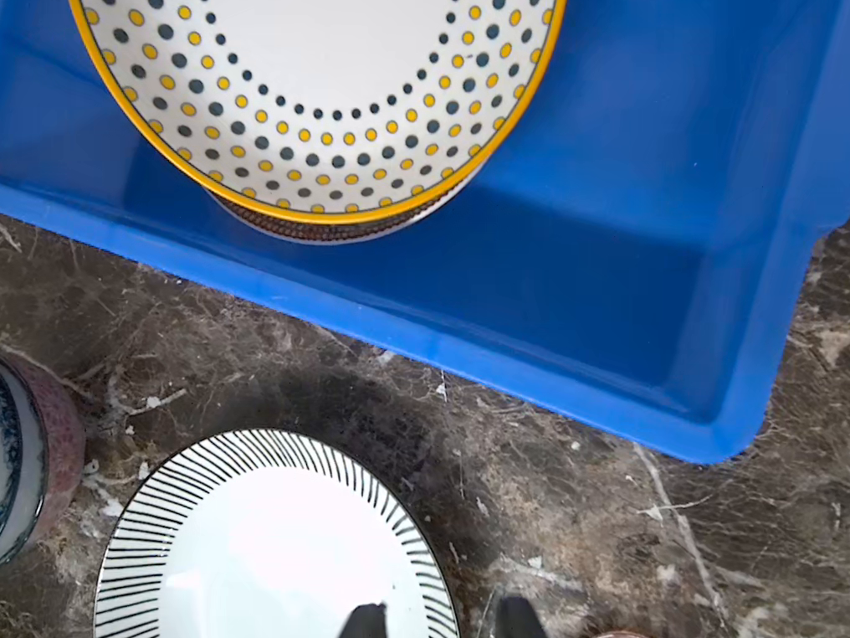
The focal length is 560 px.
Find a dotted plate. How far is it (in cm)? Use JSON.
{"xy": [321, 23], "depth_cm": 26.0}
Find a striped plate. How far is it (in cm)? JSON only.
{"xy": [260, 536], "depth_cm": 31.2}
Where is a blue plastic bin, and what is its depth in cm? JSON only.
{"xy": [601, 285], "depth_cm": 27.6}
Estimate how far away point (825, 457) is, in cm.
25.5
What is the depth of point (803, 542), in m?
0.255
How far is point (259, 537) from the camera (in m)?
0.312
